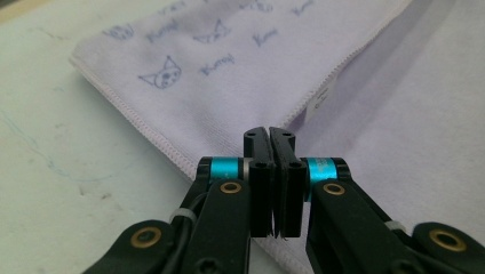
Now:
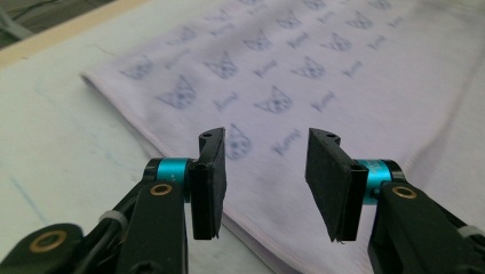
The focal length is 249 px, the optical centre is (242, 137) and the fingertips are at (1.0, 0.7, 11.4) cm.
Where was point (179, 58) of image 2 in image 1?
[165, 31]
